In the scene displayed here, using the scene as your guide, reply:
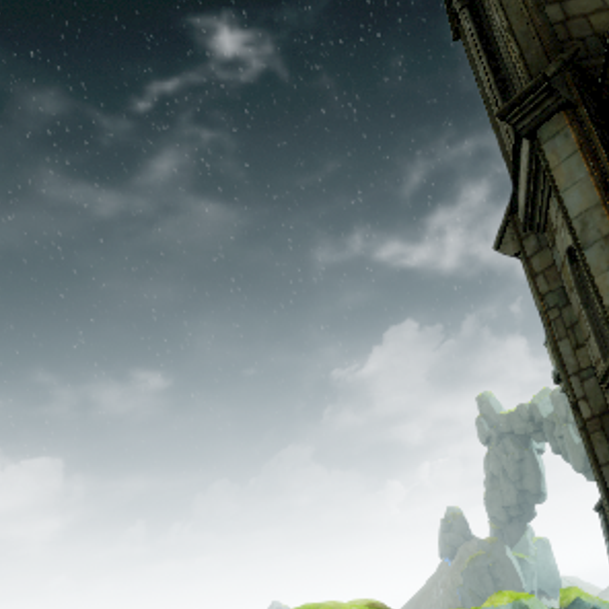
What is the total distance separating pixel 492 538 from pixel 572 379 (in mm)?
72738

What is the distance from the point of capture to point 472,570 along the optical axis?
73345 mm

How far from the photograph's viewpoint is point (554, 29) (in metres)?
9.28

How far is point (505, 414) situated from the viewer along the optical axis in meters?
78.6

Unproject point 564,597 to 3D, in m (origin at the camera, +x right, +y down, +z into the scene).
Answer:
(17.07, 18.50, 43.44)

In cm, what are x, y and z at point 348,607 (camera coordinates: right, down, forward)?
(190, 1119, 2632)

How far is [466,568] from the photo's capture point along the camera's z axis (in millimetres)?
74094

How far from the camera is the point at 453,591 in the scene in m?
76.7

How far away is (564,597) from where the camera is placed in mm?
43444

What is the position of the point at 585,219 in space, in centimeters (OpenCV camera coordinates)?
(355, -111, 786)

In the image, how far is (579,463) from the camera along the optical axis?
222 feet

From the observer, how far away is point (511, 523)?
78.3m

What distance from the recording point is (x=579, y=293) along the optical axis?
33.2ft
